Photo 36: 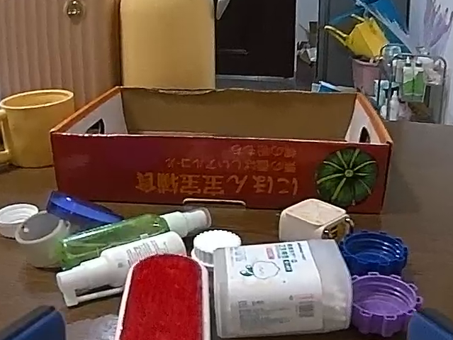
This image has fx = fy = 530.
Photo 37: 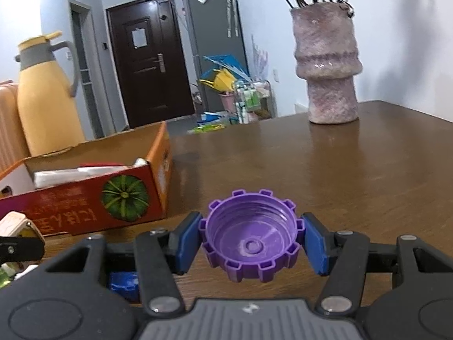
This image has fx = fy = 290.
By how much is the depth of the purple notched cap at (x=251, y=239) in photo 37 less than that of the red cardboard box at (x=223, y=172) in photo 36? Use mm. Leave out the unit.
352
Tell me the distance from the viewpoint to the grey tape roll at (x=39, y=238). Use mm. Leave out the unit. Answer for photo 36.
410
